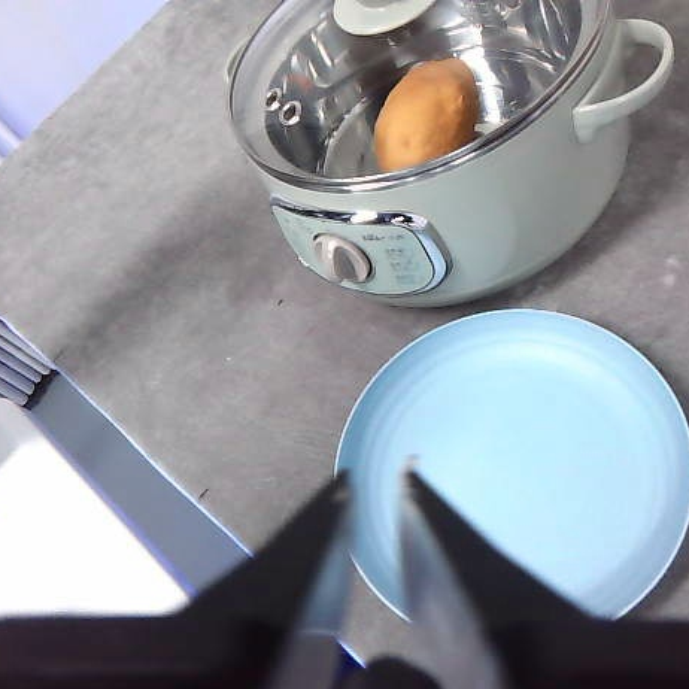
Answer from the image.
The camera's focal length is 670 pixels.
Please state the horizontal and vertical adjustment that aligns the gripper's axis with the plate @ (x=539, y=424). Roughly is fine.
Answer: Right: 10 cm; down: 11 cm.
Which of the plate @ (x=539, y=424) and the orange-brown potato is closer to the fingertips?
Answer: The plate.
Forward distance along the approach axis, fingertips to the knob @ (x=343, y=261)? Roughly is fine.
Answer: 28 cm.
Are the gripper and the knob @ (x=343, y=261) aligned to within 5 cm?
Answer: Yep.
